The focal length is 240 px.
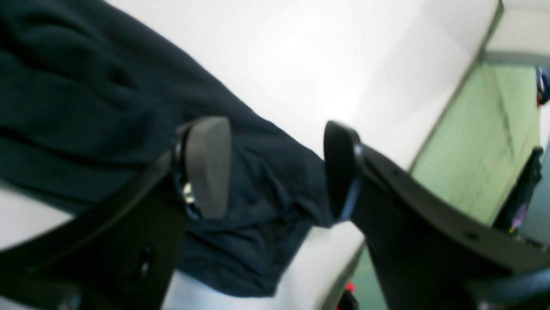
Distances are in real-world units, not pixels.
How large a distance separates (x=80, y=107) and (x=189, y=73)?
0.193 feet

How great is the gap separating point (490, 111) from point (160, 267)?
1.863 ft

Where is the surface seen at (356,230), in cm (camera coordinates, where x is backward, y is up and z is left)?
(-30.8, -9.8, -10.6)

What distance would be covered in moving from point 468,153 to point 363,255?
0.289 meters

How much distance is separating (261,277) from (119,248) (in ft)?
0.598

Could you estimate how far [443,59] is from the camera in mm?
302

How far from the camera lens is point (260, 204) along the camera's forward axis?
19.1 cm

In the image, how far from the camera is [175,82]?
0.143 m

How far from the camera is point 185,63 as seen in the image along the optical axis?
0.141m

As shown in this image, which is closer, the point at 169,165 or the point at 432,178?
the point at 169,165

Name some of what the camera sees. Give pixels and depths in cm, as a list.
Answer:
- dark cloth (86, 107): 12.1 cm
- green floor (481, 141): 44.8 cm

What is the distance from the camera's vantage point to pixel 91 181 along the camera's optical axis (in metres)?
0.132

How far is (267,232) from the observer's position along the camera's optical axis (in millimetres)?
211

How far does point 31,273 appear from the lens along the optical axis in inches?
1.65

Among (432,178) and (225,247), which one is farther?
(432,178)

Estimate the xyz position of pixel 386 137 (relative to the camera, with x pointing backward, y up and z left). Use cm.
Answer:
(-28.3, 2.2, -13.4)

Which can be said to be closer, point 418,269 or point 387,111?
point 418,269

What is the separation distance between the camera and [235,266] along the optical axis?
20.0cm
